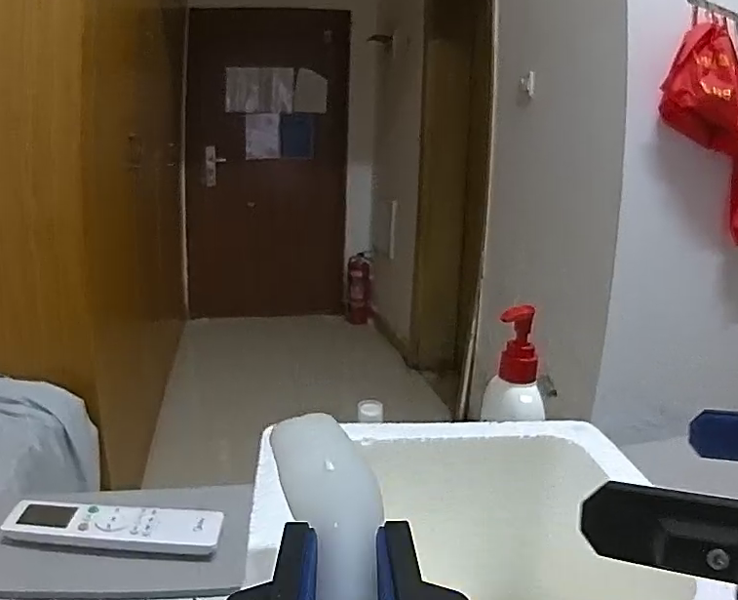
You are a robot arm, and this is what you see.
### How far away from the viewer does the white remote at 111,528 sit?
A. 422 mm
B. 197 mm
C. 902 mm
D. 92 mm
A. 422 mm

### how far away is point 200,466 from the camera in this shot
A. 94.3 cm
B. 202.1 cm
B. 202.1 cm

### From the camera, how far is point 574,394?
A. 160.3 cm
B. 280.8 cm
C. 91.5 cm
A. 160.3 cm

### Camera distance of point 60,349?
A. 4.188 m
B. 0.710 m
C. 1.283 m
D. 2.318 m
C. 1.283 m

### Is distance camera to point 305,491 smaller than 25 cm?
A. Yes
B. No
A. Yes

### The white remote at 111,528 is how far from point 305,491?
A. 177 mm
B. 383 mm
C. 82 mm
B. 383 mm

